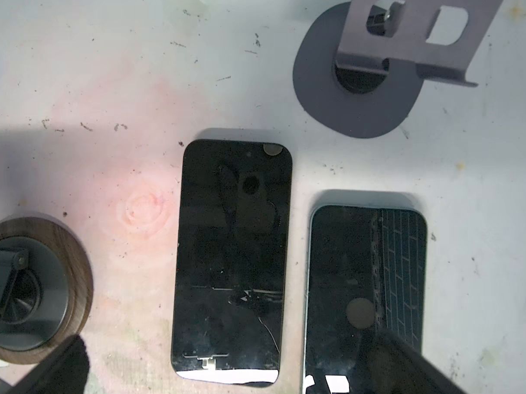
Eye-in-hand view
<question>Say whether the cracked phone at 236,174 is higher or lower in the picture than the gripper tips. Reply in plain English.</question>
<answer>In the picture, the cracked phone at 236,174 appears higher than the gripper tips.</answer>
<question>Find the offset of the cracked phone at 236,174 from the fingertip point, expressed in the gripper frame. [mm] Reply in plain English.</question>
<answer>In the tool frame, the cracked phone at 236,174 is offset from the fingertips by 9 mm to the right, 2 mm up and 113 mm forward.</answer>
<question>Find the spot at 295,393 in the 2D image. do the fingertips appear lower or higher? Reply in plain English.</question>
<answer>In the 2D image, the fingertips appear higher than the spot at 295,393.</answer>
